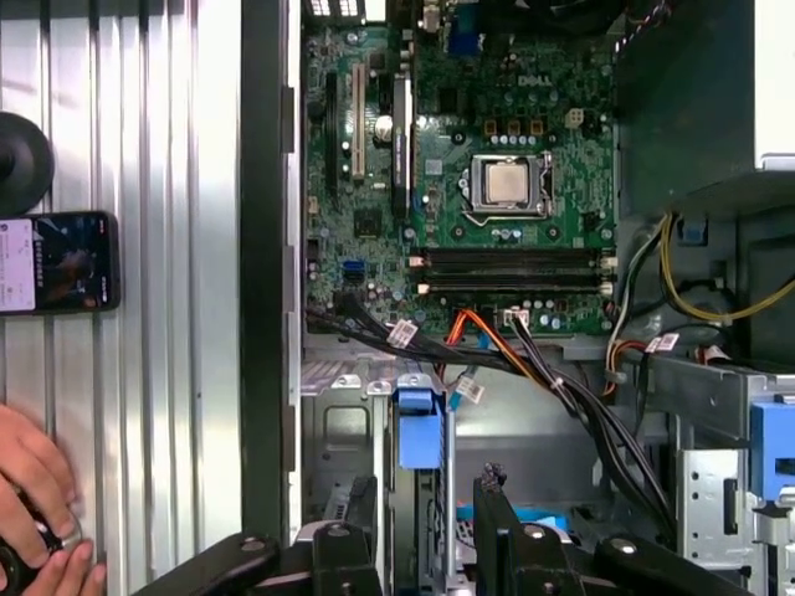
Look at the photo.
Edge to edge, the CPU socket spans 66 millimeters.
